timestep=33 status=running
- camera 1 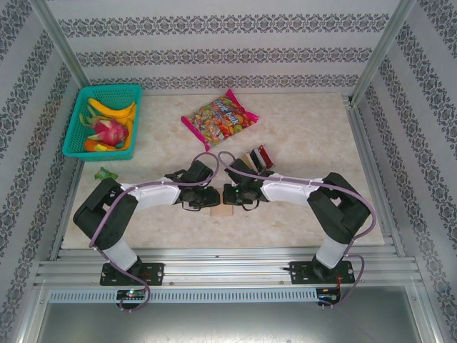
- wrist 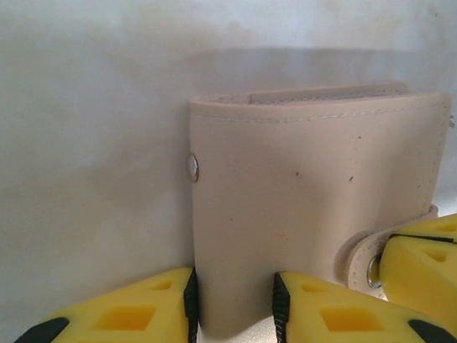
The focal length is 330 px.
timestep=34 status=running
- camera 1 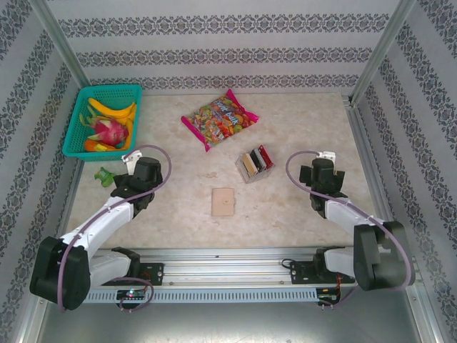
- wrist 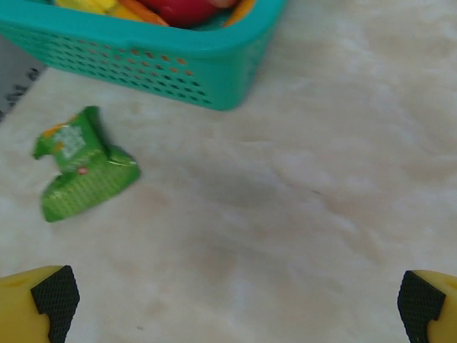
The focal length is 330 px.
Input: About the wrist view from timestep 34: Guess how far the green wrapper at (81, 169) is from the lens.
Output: Looks like 23.7 cm.
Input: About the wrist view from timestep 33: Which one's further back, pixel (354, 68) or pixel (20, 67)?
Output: Pixel (354, 68) sits farther back.
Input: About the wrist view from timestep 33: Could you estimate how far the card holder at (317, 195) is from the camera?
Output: Estimated at 8.2 cm.
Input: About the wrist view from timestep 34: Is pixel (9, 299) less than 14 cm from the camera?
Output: Yes.
